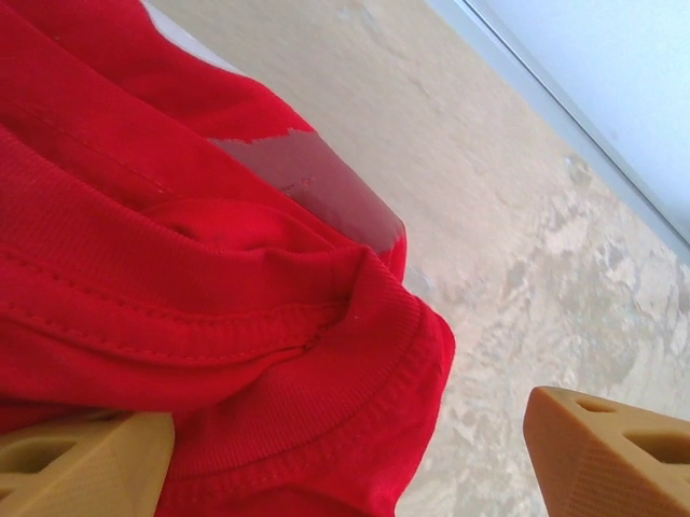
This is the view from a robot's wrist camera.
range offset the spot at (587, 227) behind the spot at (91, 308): 177 millimeters.
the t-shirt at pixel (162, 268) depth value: 82 millimeters.
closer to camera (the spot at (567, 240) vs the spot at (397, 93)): The spot at (397, 93).
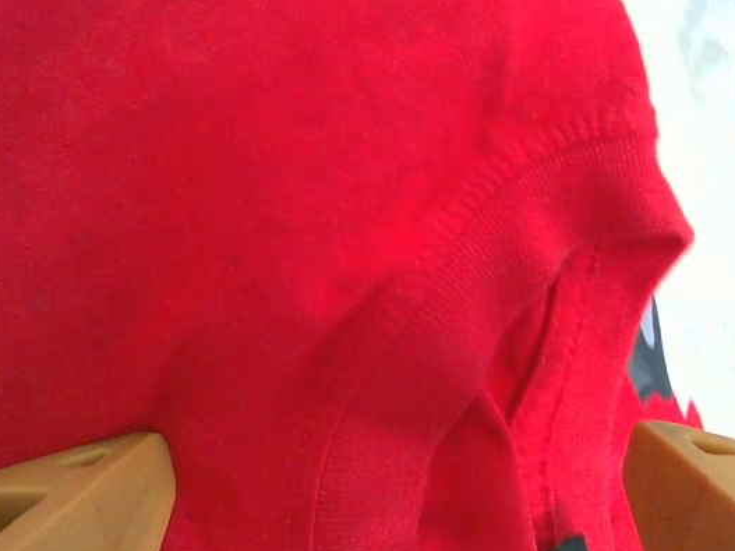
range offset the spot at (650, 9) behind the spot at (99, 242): 73 millimeters.
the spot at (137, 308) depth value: 81 millimeters.
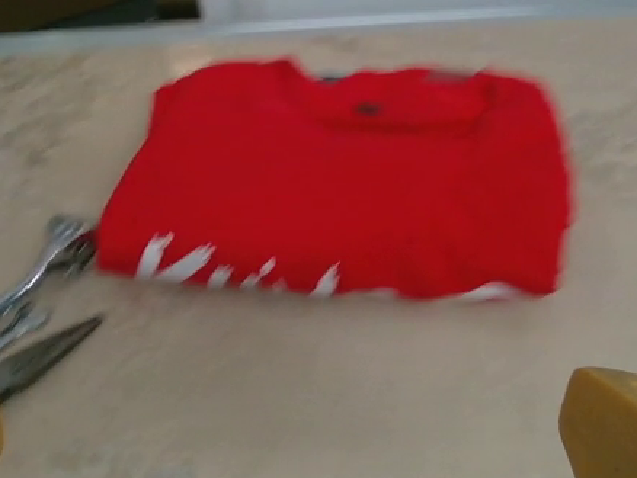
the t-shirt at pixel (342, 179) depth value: 324 millimeters.
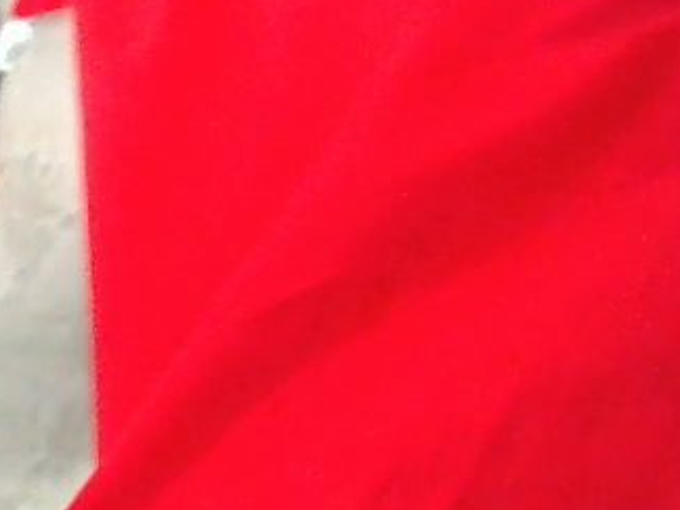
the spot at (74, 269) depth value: 502 millimeters.
